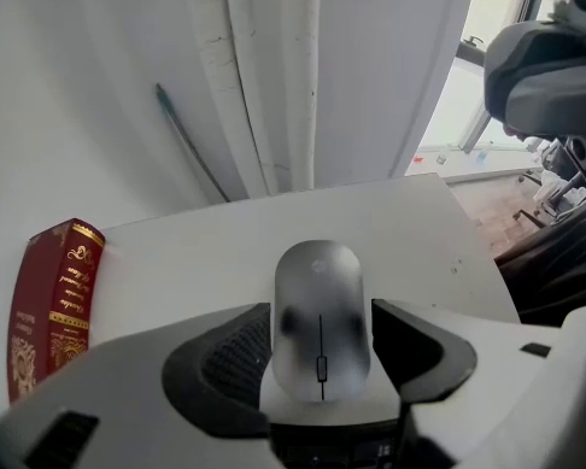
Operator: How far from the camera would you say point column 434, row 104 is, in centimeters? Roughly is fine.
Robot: about 52cm
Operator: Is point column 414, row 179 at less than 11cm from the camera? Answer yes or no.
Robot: no
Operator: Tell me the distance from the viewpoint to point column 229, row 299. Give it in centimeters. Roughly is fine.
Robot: about 14cm
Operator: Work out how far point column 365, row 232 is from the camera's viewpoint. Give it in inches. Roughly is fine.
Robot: about 6in
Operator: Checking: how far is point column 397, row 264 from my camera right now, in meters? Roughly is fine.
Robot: about 0.14m
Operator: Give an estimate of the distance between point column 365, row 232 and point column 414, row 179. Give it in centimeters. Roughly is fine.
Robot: about 10cm
